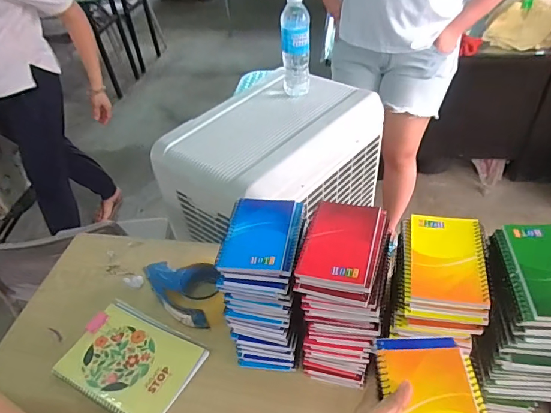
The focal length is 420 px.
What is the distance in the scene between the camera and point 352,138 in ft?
3.419

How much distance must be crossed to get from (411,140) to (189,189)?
1.180m

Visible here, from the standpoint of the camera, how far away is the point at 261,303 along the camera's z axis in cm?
56.2

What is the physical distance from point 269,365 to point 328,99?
68.5 centimetres

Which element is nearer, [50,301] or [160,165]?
[50,301]

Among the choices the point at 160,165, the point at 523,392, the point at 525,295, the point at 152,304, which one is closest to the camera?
the point at 525,295

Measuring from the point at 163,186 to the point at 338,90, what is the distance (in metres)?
0.504

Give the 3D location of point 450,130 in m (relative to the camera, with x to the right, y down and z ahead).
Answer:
(1.058, -0.442, 2.623)

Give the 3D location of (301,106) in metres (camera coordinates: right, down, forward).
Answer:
(0.063, -0.242, 1.081)

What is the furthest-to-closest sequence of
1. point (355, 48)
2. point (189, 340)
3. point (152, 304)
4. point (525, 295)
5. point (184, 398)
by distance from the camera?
point (355, 48), point (152, 304), point (189, 340), point (184, 398), point (525, 295)

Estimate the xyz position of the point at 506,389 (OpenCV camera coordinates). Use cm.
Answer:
(30.9, 24.6, 53.7)

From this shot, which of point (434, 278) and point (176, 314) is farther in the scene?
point (176, 314)

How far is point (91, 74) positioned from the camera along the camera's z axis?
189.9 cm

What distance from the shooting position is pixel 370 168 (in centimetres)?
118.4

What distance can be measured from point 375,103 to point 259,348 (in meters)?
0.703

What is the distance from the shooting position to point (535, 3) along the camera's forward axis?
203.2 centimetres

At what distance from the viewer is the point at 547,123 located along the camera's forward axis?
2.423 metres

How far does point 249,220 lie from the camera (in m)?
0.582

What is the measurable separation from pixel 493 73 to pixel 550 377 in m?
2.183

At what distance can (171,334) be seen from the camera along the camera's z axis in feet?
2.379

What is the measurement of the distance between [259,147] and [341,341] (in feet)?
1.765

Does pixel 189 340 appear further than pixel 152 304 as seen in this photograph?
No

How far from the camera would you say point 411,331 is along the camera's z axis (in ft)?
1.577
